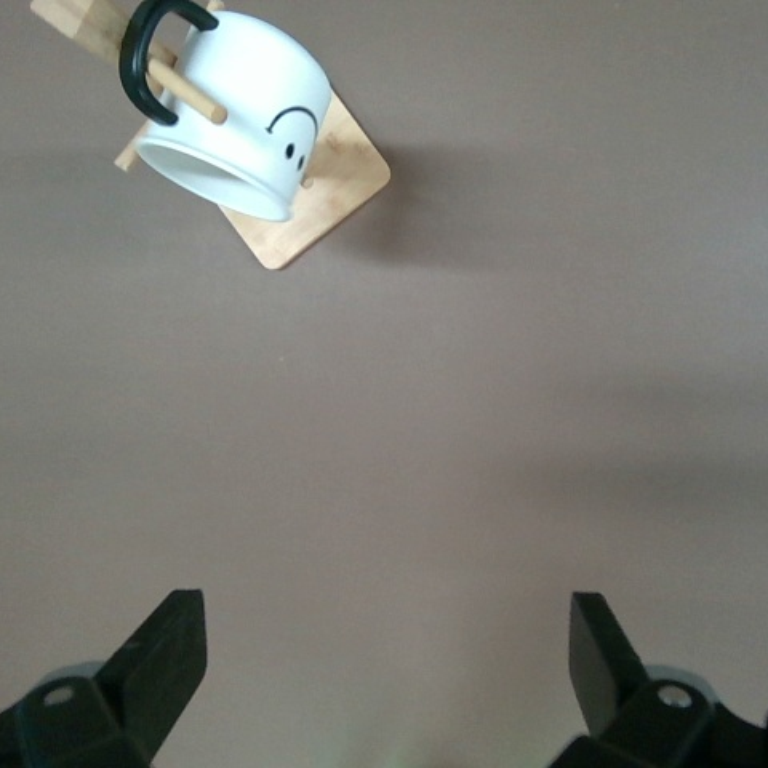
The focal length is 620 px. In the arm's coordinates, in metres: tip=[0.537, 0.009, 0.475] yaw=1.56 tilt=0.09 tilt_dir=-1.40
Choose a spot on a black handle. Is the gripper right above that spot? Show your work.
Black handle: pixel (136, 44)
Where the gripper would land: (461, 402)
Error right in the image ≈ -0.145 m
Error up in the image ≈ 0.220 m
Image right, in the arm's axes = (cos(yaw), sin(yaw)) = (cos(1.56), sin(1.56)) = (0.011, 1.000)
Image up, in the arm's axes = (-sin(yaw), cos(yaw)) = (-1.000, 0.011)
Move = error right × image right + error up × image up = -0.145 × (0.011, 1.000) + 0.220 × (-1.000, 0.011) = (-0.222, -0.143) m
New position = tip + move = (0.537, 0.009) + (-0.222, -0.143) = (0.315, -0.134) m
Distance to move = √((-0.222)² + (-0.143)²) = 0.264 m
Lined up (within 0.02 m)? 0.264 ≥ 0.02, so no
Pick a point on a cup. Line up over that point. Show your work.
Cup: pixel (247, 164)
Where the gripper would land: (461, 402)
Error right in the image ≈ -0.106 m
Error up in the image ≈ 0.171 m
Image right, in the arm's axes = (cos(yaw), sin(yaw)) = (cos(1.56), sin(1.56)) = (0.011, 1.000)
Image up, in the arm's axes = (-sin(yaw), cos(yaw)) = (-1.000, 0.011)
Move = error right × image right + error up × image up = -0.106 × (0.011, 1.000) + 0.171 × (-1.000, 0.011) = (-0.172, -0.104) m
New position = tip + move = (0.537, 0.009) + (-0.172, -0.104) = (0.365, -0.095) m
Distance to move = √((-0.172)² + (-0.104)²) = 0.201 m
Lined up before moving (within 0.02 m)? 0.201 ≥ 0.02, so no
